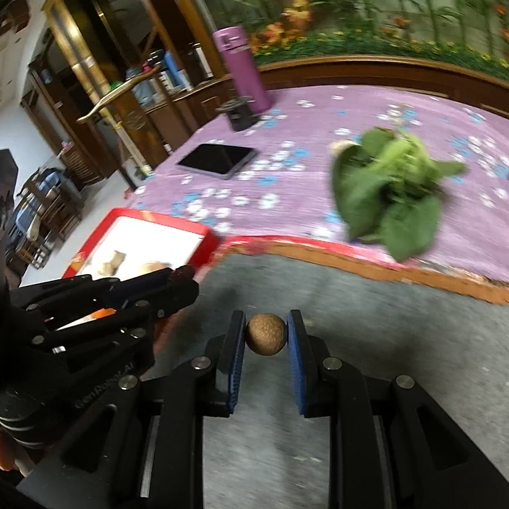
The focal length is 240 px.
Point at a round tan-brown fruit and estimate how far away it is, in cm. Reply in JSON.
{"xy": [266, 334], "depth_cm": 10.7}
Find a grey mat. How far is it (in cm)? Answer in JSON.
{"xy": [385, 333], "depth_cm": 15.6}
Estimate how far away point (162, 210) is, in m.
0.36
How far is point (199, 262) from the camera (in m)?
0.24
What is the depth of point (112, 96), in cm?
70.9
